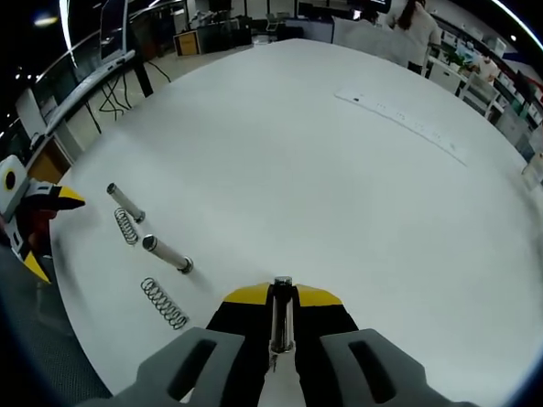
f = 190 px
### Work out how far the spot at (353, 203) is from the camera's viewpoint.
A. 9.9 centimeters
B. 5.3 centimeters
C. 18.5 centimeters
C

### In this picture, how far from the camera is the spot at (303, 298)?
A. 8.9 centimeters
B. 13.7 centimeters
A

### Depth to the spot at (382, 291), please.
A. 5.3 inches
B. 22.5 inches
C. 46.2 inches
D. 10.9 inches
A

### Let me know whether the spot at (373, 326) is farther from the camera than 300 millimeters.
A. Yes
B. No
B

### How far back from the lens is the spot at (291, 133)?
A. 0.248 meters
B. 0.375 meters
A

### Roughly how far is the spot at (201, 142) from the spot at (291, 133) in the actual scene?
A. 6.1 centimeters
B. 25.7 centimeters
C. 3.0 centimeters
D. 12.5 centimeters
D

